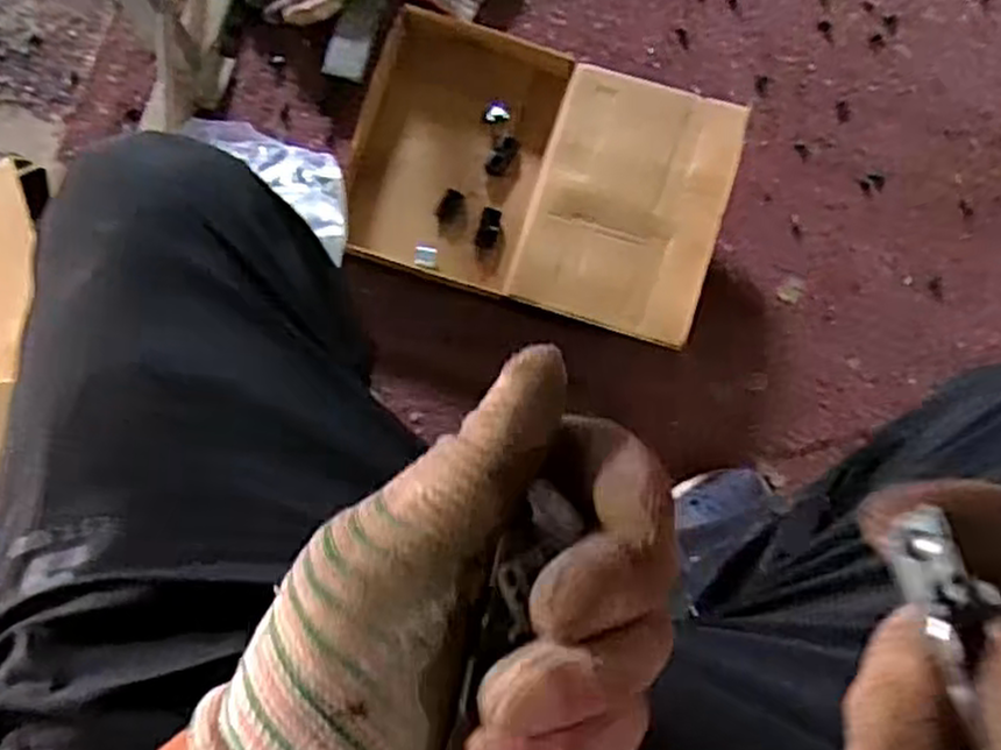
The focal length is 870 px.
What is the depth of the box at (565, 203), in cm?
87.7
